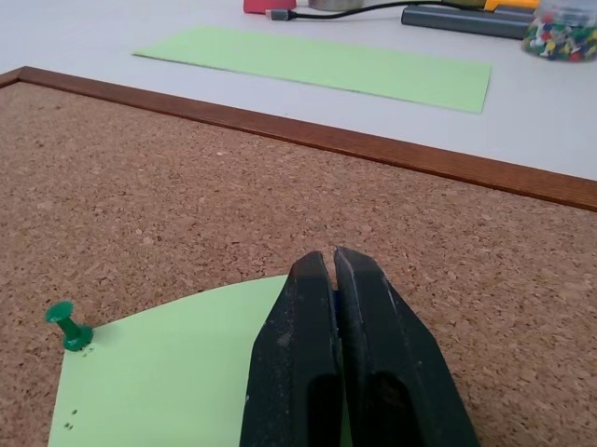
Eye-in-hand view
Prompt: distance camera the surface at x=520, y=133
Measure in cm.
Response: 20.2 cm.

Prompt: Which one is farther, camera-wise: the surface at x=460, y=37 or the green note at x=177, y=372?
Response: The surface at x=460, y=37.

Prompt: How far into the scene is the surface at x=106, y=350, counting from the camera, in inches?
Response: 3.9 in.

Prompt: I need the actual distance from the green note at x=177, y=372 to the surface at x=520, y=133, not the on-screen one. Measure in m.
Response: 0.209 m.

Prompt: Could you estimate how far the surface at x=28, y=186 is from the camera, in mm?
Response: 156 mm.

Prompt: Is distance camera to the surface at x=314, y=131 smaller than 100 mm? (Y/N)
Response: N.

